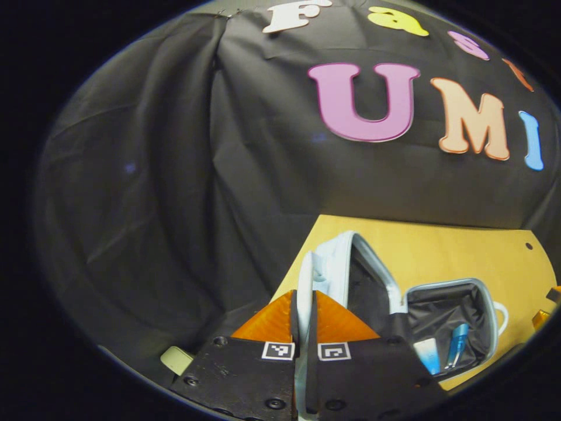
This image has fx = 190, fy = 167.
Distance from camera to the point at [175, 296]: does it exceed 300 millimetres?
Yes.
The point at [189, 272] is it farther from camera than the point at [343, 346]?
Yes.
distance from camera to the point at [272, 229], in millimeters? Roughly is fine.
Approximately 856 millimetres.
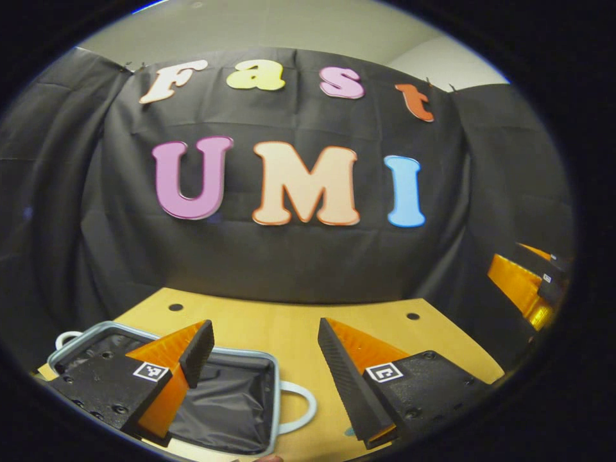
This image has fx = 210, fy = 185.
Distance from camera to the point at [380, 190]: does it exceed 1000 millimetres?
No.
The point at [388, 351] is it farther from camera than the point at [398, 145]?
No.
distance from camera to the point at [237, 266], in millimeters? Roughly is fine.
Approximately 672 millimetres.
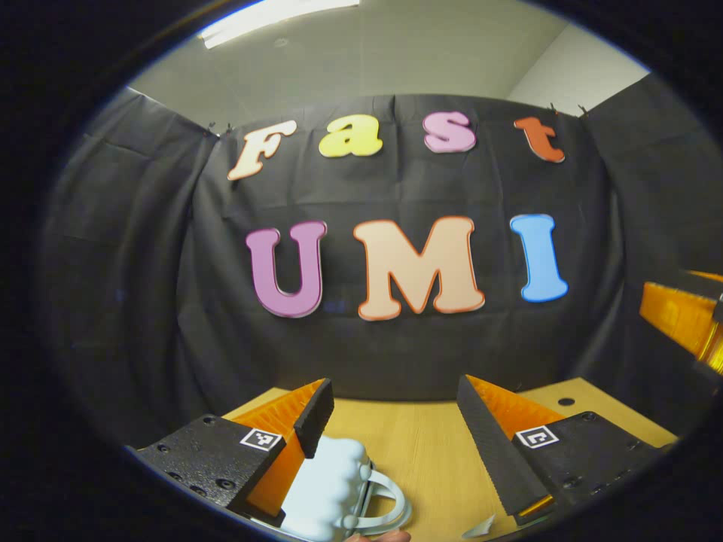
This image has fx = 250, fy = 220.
Distance from camera to the point at [353, 172]: does it exceed 400 millimetres?
Yes.
The point at [251, 187] is it farther from camera than the point at [353, 348]?
Yes.
distance from camera to the point at [294, 116], in millimeters? Roughly is fine.
Approximately 861 millimetres.
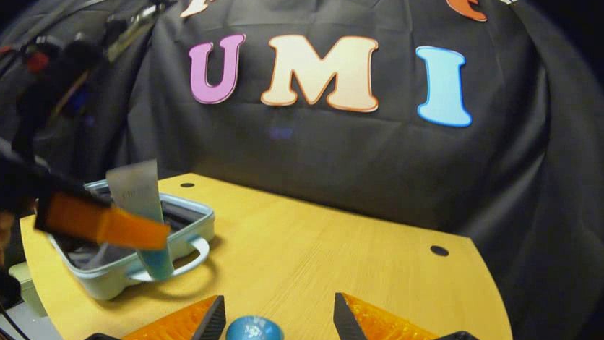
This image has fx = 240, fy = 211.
Distance from camera to the point at [131, 150]: does it exceed 600 millimetres?
Yes.
The point at [185, 275] is it farther from camera than the point at [305, 206]?
No.
distance from camera to the point at [214, 68], in millimeters? Roughly is fine.
Approximately 774 millimetres.
